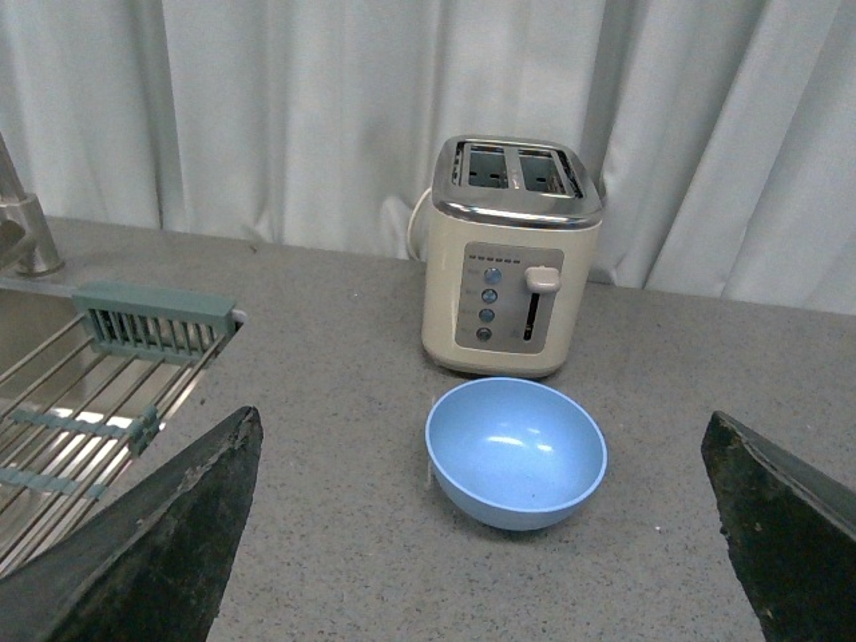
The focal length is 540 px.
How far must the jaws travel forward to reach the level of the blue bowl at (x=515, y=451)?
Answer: I'd say 0.264m.
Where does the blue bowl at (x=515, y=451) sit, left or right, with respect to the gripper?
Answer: Right, that's it.
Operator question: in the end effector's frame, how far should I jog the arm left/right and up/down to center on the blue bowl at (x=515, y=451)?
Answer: Move the gripper 0.066m to the right and 0.253m down.
